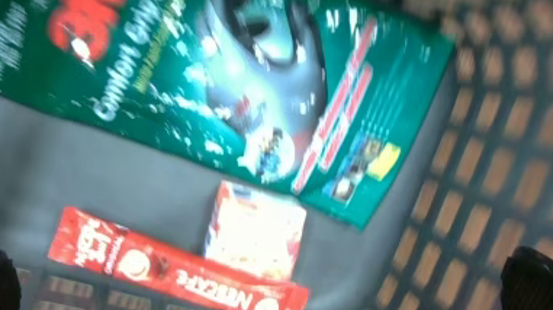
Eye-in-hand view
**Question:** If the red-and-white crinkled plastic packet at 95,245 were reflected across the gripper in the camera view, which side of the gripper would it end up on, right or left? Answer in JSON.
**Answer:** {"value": "right"}

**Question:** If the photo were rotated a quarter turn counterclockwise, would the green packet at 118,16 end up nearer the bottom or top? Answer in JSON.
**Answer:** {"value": "bottom"}

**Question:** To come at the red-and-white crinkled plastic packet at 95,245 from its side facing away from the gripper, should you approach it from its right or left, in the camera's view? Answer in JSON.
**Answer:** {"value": "left"}

